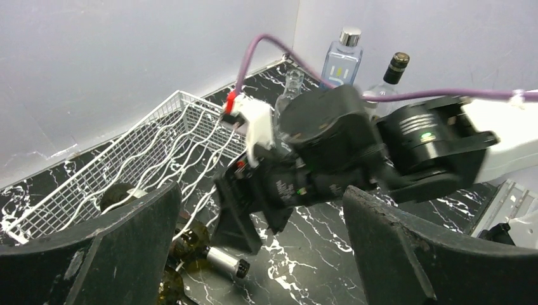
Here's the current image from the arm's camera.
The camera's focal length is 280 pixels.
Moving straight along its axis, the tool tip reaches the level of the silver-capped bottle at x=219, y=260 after 7.4 cm.
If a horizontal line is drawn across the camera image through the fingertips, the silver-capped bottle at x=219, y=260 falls below it.
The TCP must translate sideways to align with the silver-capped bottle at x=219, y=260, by 7.2 cm to the left.
